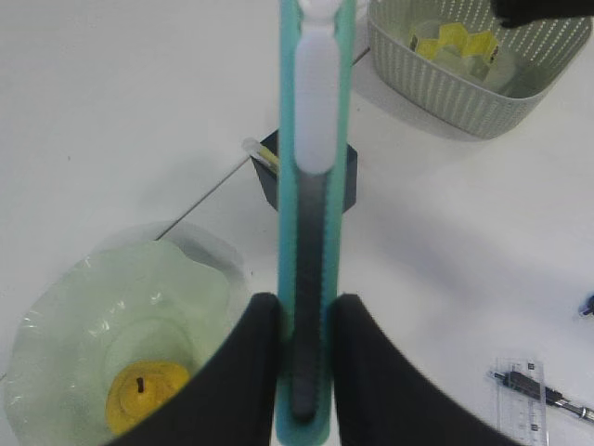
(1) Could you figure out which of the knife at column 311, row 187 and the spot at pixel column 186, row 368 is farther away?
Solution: The spot at pixel column 186, row 368
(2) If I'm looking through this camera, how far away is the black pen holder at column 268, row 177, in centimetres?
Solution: Roughly 43 cm
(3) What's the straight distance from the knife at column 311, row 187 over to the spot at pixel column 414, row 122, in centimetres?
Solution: Roughly 48 cm
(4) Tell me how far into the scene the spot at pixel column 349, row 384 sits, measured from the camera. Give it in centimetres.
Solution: Roughly 9 cm
